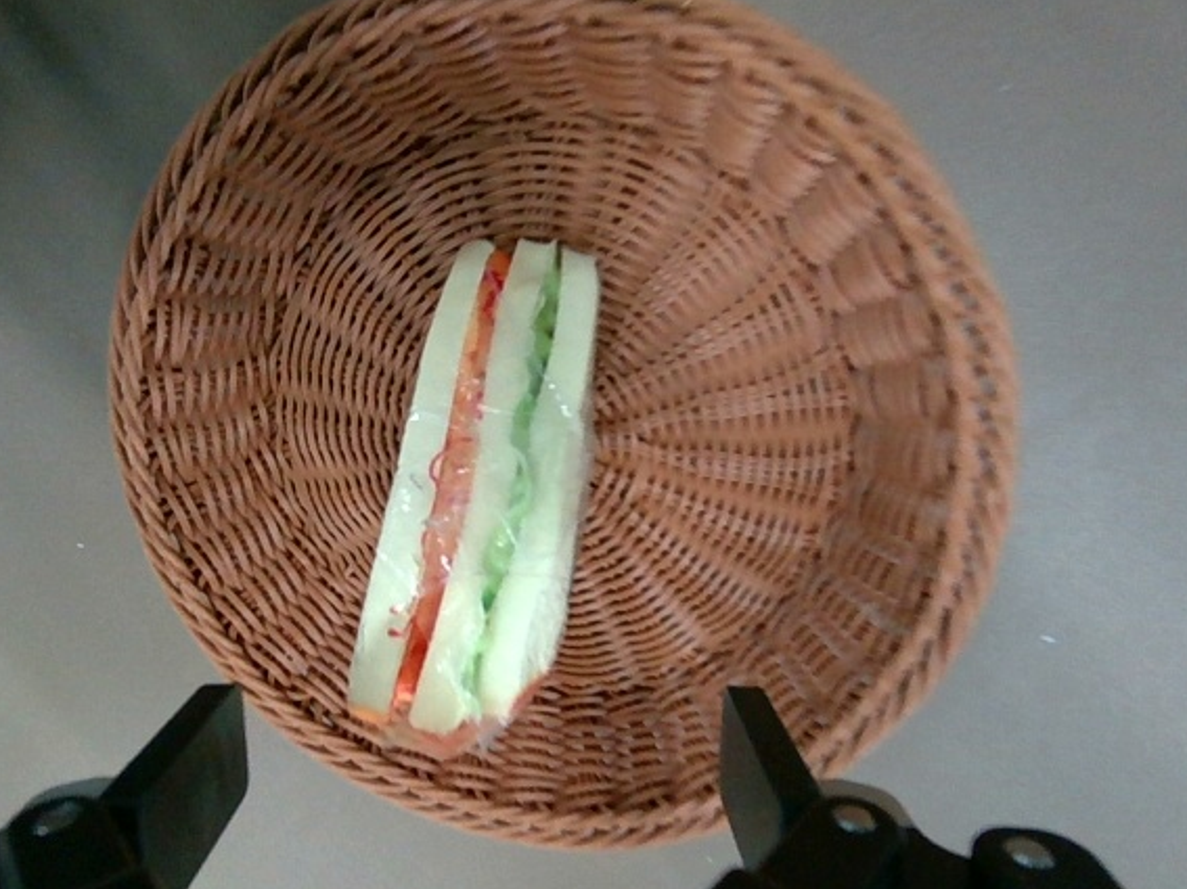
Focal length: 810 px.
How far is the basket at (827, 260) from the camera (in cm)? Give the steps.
Physical size: about 29.1 cm
Edges: (163, 581), (958, 215)
Size in the image = sqrt((958 - 163)^2 + (581 - 215)^2) = 875 px
Distance = focal length * physical size / size in the image = 810 * 29.1 / 875 = 26.9 cm
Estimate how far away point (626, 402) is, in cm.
28.8
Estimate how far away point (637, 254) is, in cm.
27.2
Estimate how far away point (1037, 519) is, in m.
0.282
